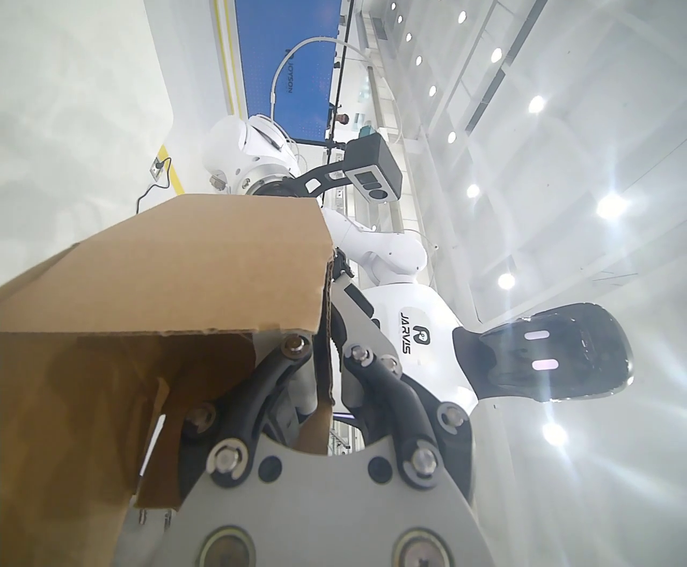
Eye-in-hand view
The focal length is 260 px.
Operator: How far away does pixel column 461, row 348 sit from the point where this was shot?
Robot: 46.1cm
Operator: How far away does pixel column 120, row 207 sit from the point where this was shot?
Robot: 42.2cm
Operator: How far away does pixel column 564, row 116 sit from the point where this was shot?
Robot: 361.8cm
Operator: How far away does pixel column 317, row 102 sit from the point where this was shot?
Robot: 277.1cm
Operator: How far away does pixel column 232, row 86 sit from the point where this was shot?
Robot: 259.5cm
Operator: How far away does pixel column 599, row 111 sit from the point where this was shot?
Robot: 318.0cm
